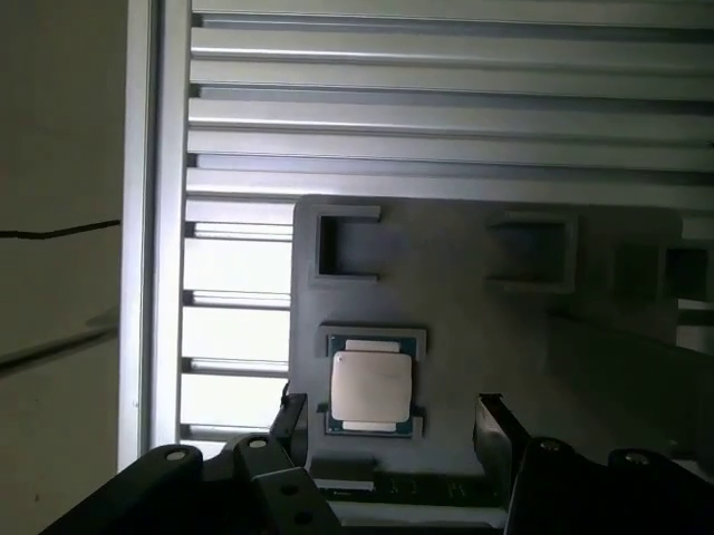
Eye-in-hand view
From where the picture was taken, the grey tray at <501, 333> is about 24.6 cm away.
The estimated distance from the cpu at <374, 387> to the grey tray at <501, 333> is 7.7 cm.
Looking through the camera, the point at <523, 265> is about 24.5 cm away.
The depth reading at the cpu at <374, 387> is 23.3 cm.
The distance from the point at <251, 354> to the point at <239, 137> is 12.5 cm.
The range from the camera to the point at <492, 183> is 24.8 cm.
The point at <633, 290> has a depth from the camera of 22.6 cm.
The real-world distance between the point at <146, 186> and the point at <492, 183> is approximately 19.8 cm.
